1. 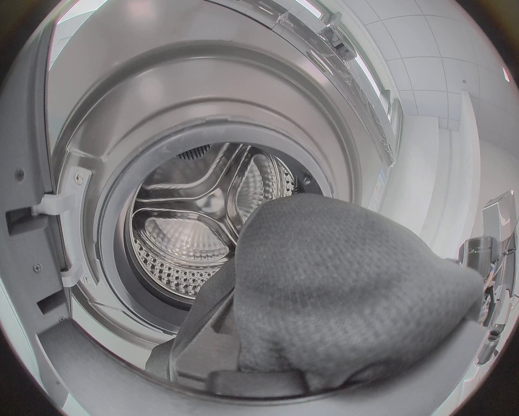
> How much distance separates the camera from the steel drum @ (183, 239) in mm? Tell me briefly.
Around 405 mm.
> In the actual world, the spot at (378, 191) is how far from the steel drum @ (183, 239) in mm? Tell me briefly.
556 mm
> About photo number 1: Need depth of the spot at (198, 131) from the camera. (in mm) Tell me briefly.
Maybe 97 mm.
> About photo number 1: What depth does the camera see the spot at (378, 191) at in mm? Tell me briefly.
I'd estimate 269 mm.
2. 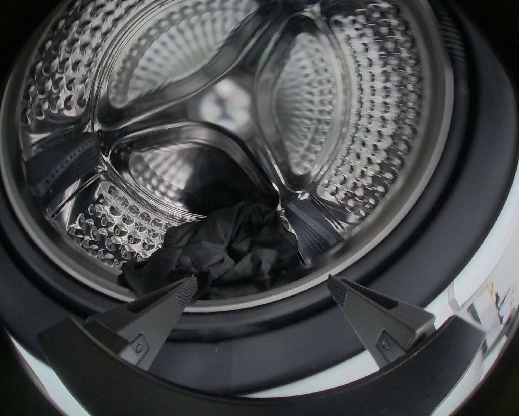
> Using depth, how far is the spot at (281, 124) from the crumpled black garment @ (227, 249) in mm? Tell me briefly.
Looks like 226 mm.
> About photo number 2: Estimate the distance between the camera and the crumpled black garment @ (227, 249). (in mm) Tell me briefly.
Roughly 195 mm.
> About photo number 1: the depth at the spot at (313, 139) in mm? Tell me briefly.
Close to 152 mm.
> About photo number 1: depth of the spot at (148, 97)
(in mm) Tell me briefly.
Its depth is about 74 mm.
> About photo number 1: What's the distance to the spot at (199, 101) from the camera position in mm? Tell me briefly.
Approximately 93 mm.
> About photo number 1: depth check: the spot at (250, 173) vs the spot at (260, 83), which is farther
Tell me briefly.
That's the spot at (250, 173).
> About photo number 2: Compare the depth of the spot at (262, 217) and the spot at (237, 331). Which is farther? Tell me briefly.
The spot at (262, 217) lies farther out.
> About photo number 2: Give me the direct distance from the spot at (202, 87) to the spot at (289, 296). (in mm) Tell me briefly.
Around 278 mm, point to point.
